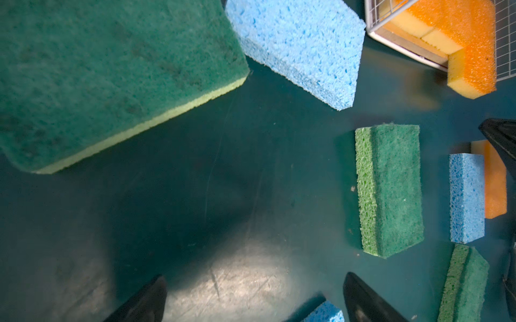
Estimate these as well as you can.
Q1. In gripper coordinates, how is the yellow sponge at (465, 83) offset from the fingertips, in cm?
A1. right by 23.7, up by 7.9 and forward by 16.2

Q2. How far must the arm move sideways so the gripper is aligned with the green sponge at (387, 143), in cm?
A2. right by 11.8

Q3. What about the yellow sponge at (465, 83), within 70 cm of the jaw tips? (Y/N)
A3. Y

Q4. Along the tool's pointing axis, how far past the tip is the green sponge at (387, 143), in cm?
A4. 9.2

